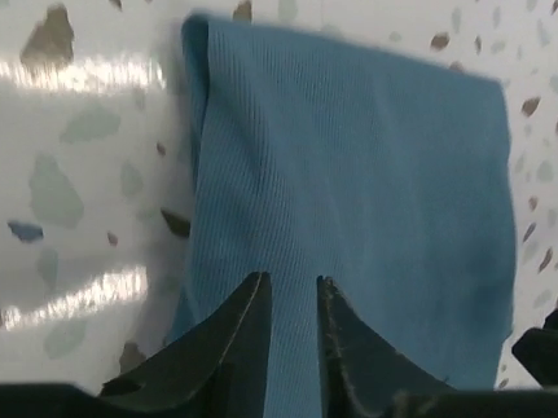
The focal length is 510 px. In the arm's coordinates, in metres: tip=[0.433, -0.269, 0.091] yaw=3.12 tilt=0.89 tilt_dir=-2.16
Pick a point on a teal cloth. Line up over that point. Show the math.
Teal cloth: pixel (351, 163)
Going straight down, the gripper lands at: (238, 259)
Gap right in the picture ≈ 0.056 m
Gap up in the picture ≈ 0.031 m
Picture right, in the arm's axes = (cos(yaw), sin(yaw)) = (cos(3.12), sin(3.12)) = (-1.000, 0.022)
Picture up, in the arm's axes = (-sin(yaw), cos(yaw)) = (-0.022, -1.000)
Move = gap right × picture right + gap up × picture up = 0.056 × (-1.000, 0.022) + 0.031 × (-0.022, -1.000) = (-0.057, -0.030) m
New position = tip + move = (0.433, -0.269) + (-0.057, -0.030) = (0.376, -0.299) m
Distance to move = √((-0.057)² + (-0.030)²) = 0.064 m
Already lined up (within 0.02 m)? 0.064 ≥ 0.02, so no
